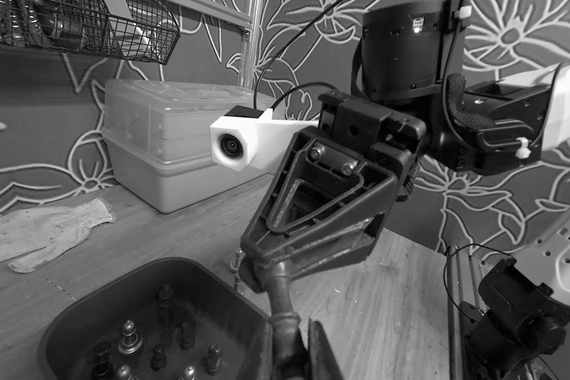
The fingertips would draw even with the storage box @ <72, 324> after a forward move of 11 centimetres.
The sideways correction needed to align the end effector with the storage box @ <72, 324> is 22 centimetres to the left.
